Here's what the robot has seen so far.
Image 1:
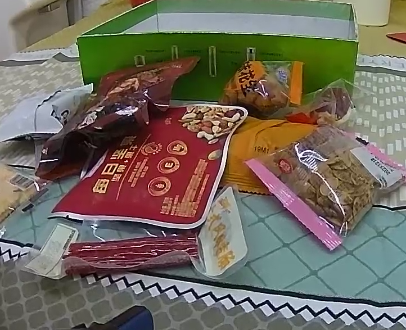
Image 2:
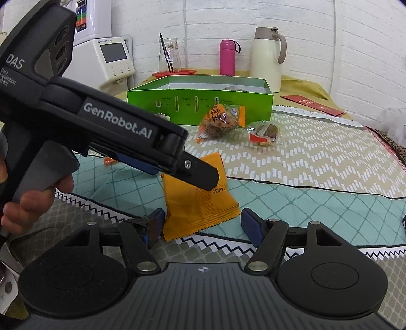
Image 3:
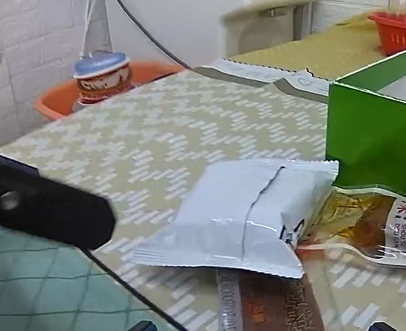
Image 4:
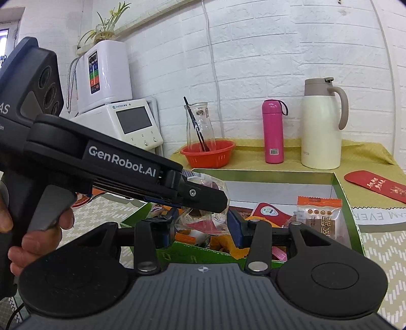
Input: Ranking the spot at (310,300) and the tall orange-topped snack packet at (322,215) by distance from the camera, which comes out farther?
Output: The tall orange-topped snack packet at (322,215)
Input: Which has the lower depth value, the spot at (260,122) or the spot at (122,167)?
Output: The spot at (122,167)
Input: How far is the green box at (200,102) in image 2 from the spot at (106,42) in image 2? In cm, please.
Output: Approximately 69.6 cm
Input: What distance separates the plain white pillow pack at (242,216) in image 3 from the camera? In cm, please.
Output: Approximately 17.7 cm
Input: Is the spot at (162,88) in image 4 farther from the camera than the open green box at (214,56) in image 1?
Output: Yes
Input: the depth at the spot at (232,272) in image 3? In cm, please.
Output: Approximately 17.8 cm
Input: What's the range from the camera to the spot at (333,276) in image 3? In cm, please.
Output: Approximately 17.9 cm
